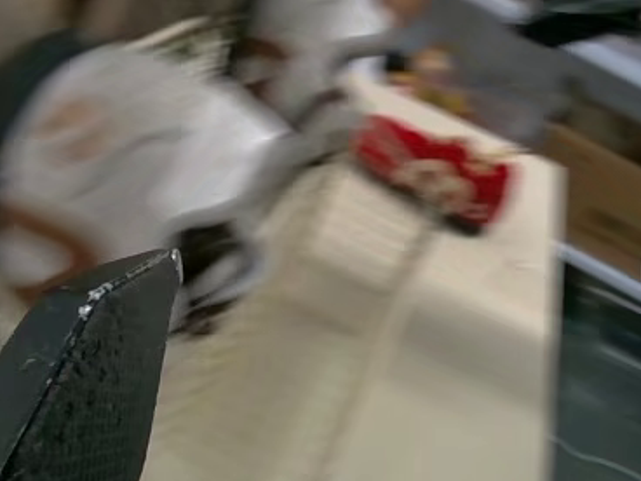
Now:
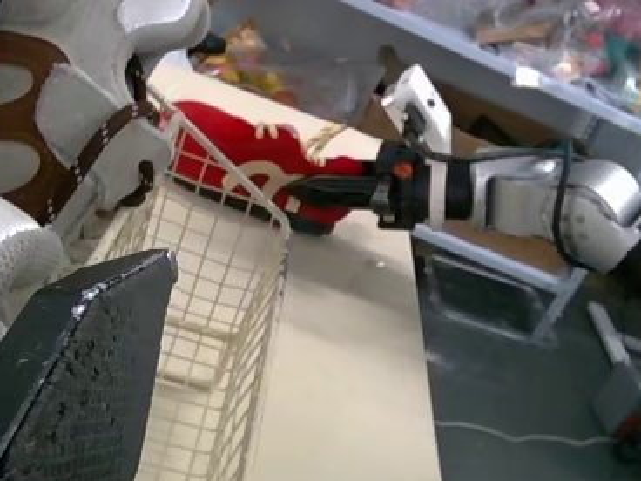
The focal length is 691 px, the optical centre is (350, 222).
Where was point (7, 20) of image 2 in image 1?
[254, 30]
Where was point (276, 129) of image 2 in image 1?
[449, 139]
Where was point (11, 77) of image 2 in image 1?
[253, 67]
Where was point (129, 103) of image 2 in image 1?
[328, 91]
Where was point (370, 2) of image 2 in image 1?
hidden
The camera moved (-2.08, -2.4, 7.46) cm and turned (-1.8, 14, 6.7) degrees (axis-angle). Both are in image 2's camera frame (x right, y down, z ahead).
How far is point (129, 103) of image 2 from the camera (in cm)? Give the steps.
Same point in image 1: (328, 91)
Lens distortion: small
Without the rotation = (328, 91) rotated by (1.8, -14, -6.7) degrees = (136, 76)
Shift in y = 76 - 103 = -27 px
Pixels from centre = 76 - 222 = -146 px
Depth = (focal length · move down - pixels from centre · move ahead) / shift = (691 · (-2.4) - (-146) · 7.46) / (-27) = (-1658.4 - (-1089.16)) / (-27) = -569.24 / (-27) = 21.1 cm
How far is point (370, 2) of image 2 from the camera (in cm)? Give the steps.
Same point in image 1: hidden, so can't triangulate
Depth by eye ≈ 150.0 cm
